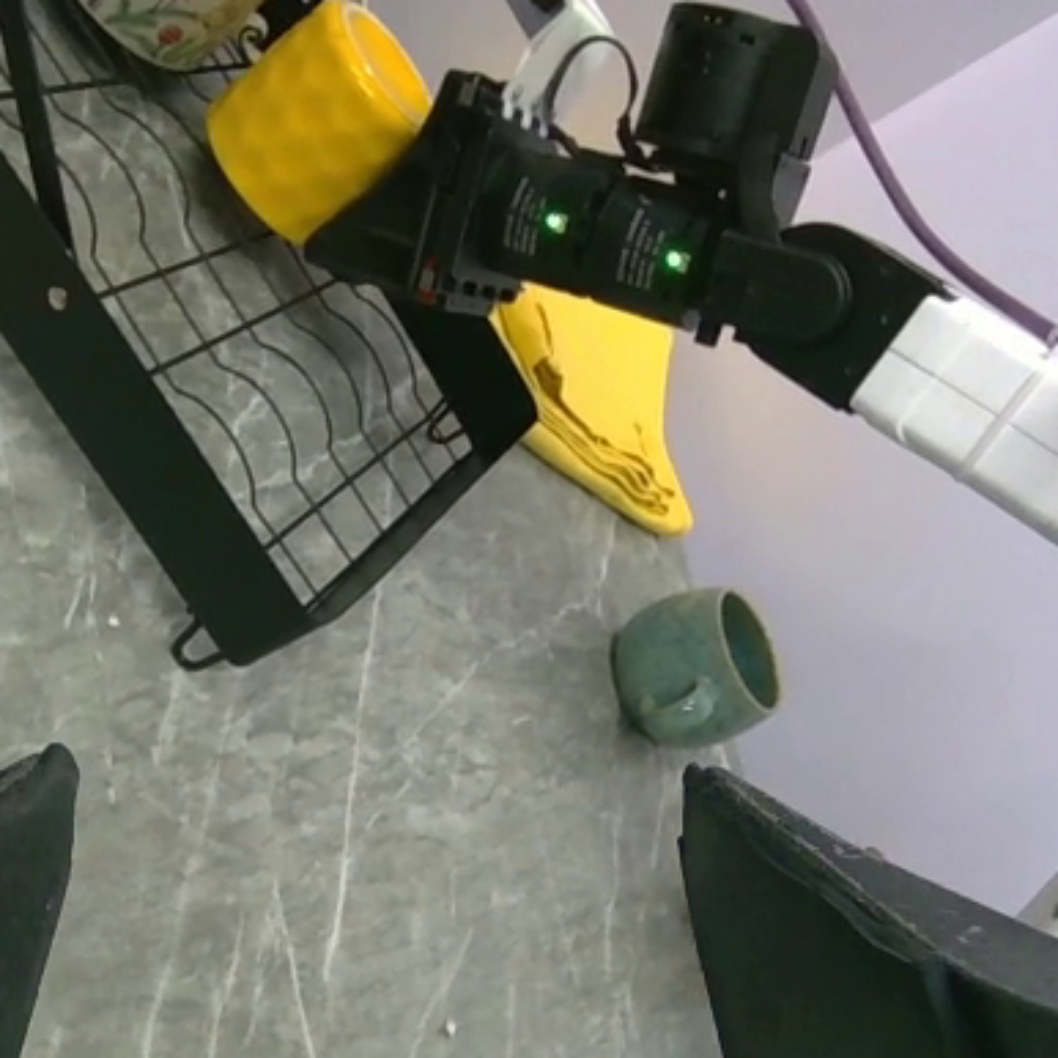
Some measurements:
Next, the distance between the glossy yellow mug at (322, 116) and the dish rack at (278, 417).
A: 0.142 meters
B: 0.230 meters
A: 0.142 meters

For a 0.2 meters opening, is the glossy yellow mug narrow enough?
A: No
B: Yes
B: Yes

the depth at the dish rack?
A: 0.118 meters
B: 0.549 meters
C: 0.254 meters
B: 0.549 meters

